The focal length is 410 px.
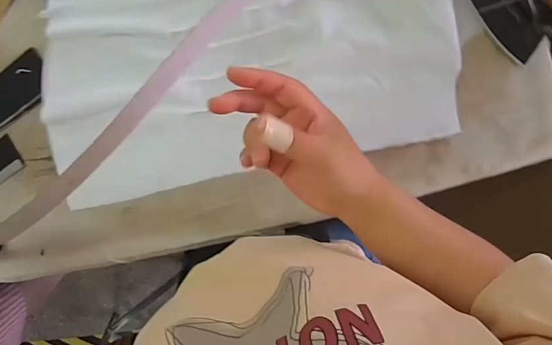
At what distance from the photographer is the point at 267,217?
0.53 meters

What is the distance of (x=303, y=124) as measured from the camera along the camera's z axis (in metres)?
0.33

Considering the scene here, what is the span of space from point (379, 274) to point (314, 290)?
0.177ft

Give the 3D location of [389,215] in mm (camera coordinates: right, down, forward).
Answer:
(87, 33, 309)

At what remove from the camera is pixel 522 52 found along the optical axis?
504 mm

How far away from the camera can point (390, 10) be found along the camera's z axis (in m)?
0.47

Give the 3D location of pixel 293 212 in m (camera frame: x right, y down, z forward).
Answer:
(0.022, 0.052, 0.534)

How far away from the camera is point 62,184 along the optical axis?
14.12 inches

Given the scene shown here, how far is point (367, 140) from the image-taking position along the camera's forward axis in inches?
20.13

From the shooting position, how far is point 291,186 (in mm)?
358

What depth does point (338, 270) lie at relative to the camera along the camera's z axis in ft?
0.95

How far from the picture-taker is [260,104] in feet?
1.06

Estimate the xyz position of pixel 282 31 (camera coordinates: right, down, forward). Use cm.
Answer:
(0.8, -16.6, 46.6)
